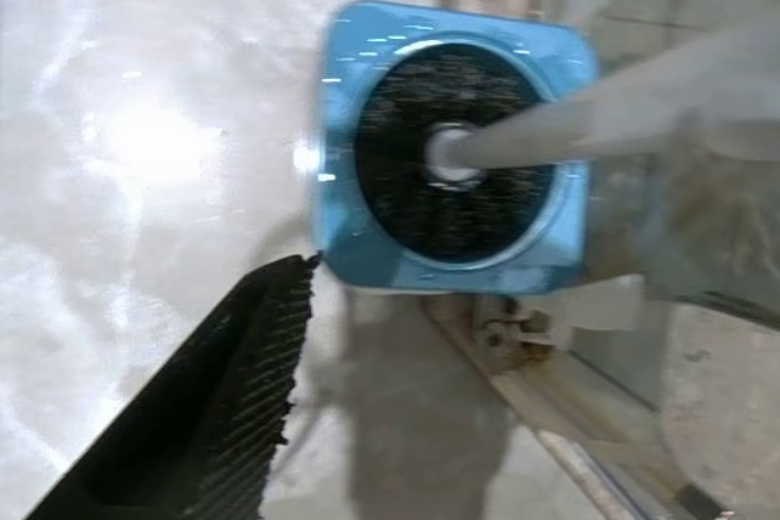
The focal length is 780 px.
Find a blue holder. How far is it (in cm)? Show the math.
Position in the image: (345, 222)
Edge pixels: (442, 294), (461, 12)
Span in the image = √((461 − 442)² + (294 − 12)²) = 283 px
Actual span ≈ 10.0 cm
Distance = focal length × actual span / span in the image = 780 × 10.0 / 283 = 27.6 cm
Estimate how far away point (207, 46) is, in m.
0.41
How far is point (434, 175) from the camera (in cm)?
27.9
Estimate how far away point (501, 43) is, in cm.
27.8
